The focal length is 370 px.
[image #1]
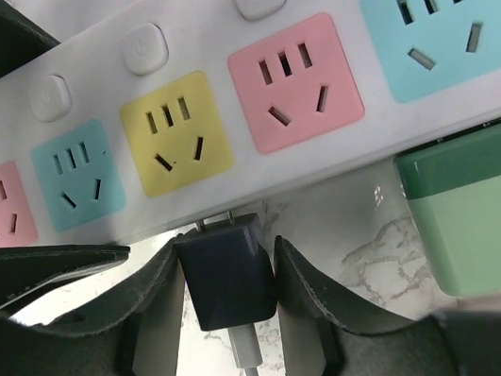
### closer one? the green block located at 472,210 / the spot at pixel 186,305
green block located at 472,210

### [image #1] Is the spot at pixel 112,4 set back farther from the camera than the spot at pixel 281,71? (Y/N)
Y

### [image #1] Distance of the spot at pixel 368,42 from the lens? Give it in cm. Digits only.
10.7

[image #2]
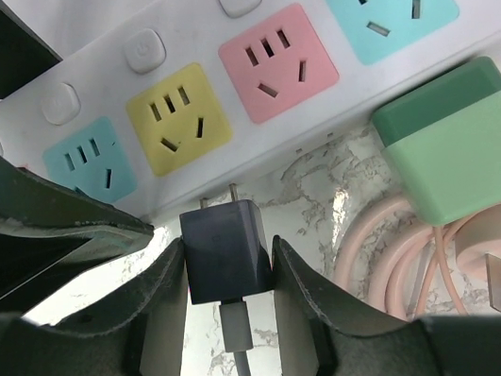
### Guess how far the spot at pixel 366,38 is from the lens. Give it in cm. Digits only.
12.8

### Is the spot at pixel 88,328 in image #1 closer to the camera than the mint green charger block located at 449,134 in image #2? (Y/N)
Y

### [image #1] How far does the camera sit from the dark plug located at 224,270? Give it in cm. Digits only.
12.4

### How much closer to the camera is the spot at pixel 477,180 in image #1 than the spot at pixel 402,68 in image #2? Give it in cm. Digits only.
2.1

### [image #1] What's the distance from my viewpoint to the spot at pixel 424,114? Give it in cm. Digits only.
10.5

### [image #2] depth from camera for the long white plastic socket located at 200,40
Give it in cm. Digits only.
13.8

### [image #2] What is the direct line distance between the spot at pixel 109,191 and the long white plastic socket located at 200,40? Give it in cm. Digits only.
6.7

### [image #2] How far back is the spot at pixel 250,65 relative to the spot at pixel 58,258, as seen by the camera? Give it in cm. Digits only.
2.5

